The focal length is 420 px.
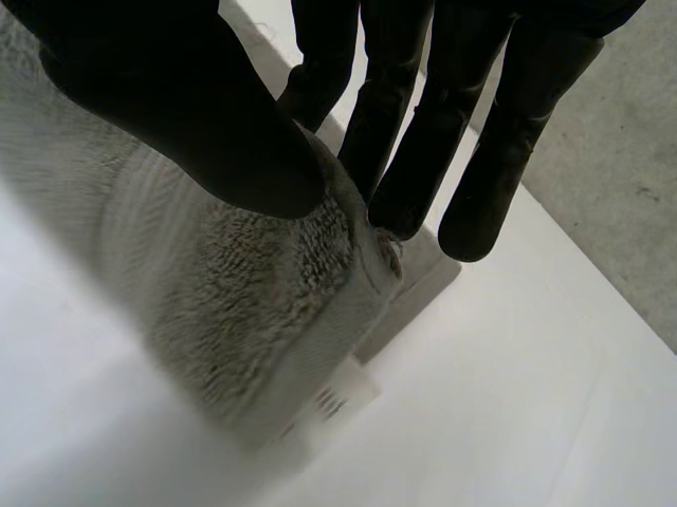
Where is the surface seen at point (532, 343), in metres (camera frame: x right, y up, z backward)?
(0.225, -0.107, -0.472)

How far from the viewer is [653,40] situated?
0.48 meters

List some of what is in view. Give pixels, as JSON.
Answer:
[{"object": "towel", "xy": [234, 286]}, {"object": "small white label", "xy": [333, 401]}]

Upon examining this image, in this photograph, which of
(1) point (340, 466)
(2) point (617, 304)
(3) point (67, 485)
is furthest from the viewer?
(2) point (617, 304)

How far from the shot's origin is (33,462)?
0.25 metres

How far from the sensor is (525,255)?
1.781 ft

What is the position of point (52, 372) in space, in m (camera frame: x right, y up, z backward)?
(-0.187, -0.081, -0.274)

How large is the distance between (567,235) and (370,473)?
1.501 ft

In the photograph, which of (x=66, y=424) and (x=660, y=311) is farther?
(x=660, y=311)

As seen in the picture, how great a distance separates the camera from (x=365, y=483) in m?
0.33

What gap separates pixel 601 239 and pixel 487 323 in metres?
0.25

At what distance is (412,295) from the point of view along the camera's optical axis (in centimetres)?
43.7

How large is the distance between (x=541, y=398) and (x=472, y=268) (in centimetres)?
15.6

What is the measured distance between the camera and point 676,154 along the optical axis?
49.9cm

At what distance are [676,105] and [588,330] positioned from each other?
0.939 ft

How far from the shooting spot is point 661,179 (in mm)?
515

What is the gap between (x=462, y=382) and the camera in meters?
0.41

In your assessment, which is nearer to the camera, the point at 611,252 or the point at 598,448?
the point at 598,448
